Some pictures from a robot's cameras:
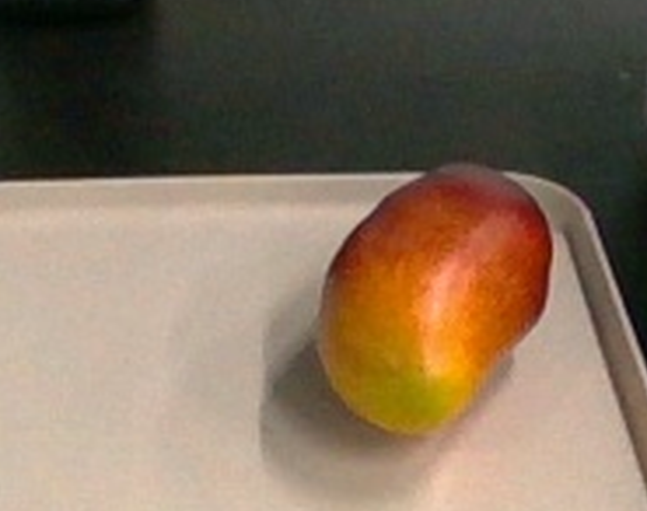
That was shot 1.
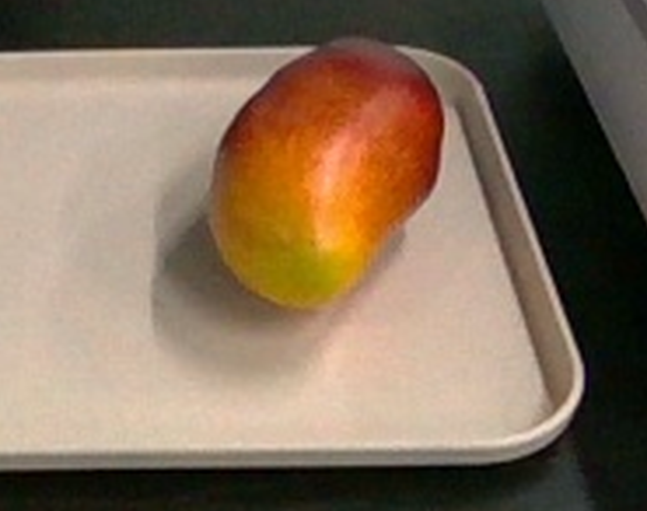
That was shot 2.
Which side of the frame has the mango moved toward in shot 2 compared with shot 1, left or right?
Left

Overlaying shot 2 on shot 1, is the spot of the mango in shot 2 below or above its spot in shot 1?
Above

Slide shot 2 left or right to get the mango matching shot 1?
Right

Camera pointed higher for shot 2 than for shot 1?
No

